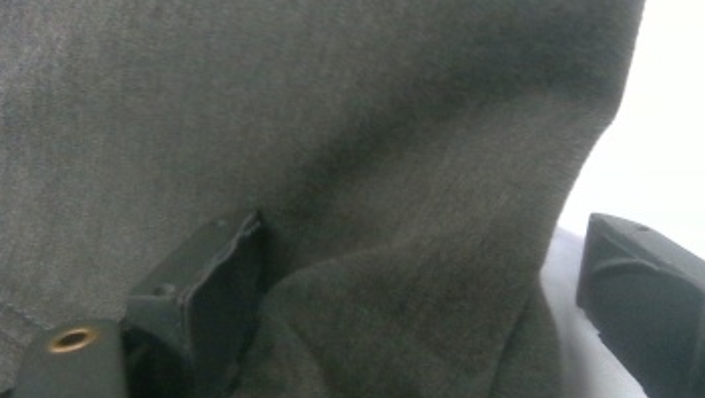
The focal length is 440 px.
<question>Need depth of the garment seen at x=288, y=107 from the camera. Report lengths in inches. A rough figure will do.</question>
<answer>About 4 inches</answer>
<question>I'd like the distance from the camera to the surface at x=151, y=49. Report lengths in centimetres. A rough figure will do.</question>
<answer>About 12 centimetres</answer>
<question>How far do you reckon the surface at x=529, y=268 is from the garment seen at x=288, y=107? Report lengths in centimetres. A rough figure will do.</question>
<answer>About 7 centimetres</answer>
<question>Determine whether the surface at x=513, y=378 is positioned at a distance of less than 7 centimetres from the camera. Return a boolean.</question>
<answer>False</answer>
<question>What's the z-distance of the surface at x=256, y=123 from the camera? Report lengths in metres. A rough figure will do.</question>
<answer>About 0.11 metres</answer>
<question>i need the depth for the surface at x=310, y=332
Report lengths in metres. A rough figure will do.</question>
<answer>About 0.10 metres</answer>
